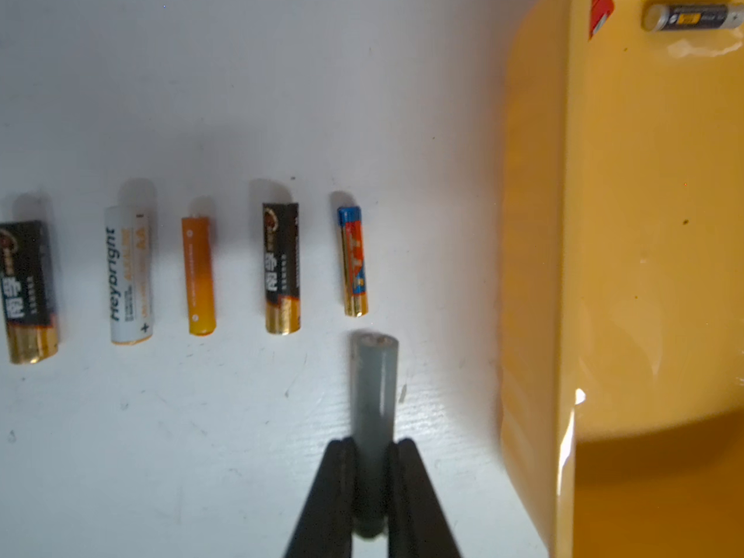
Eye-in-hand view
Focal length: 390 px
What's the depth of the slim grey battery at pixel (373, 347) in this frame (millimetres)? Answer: 89 mm
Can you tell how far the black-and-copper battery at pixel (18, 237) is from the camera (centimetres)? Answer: 13.9 cm
